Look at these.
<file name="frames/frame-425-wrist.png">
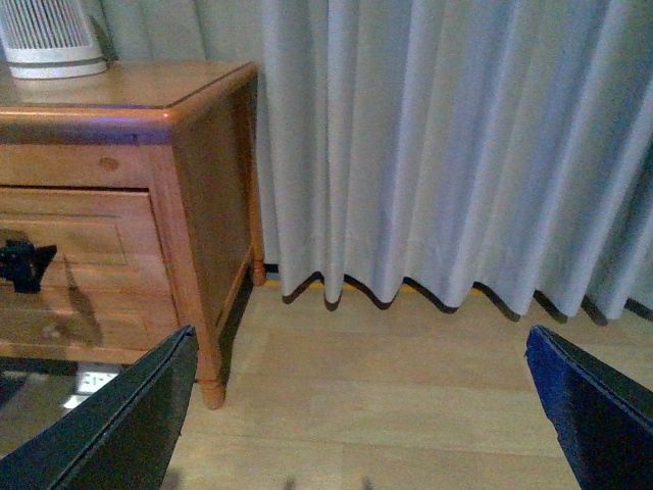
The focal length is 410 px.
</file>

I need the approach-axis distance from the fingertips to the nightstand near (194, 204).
That'd be 38.8 centimeters.
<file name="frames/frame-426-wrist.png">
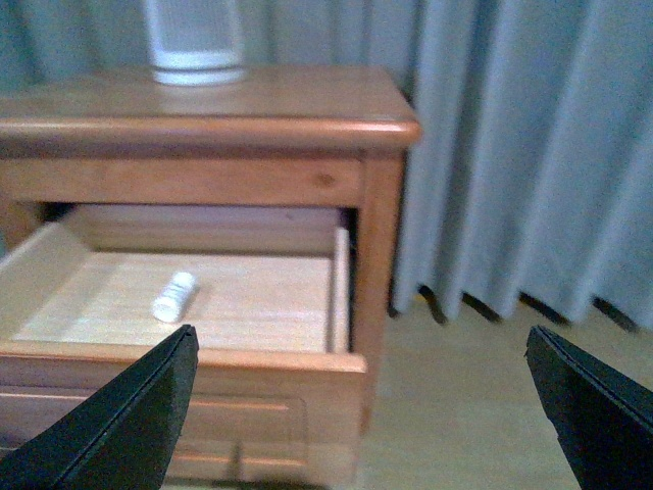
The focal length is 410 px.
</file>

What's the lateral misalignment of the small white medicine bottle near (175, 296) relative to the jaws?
Roughly 17.6 centimeters to the left.
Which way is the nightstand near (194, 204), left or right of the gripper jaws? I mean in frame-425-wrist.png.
Left, that's it.
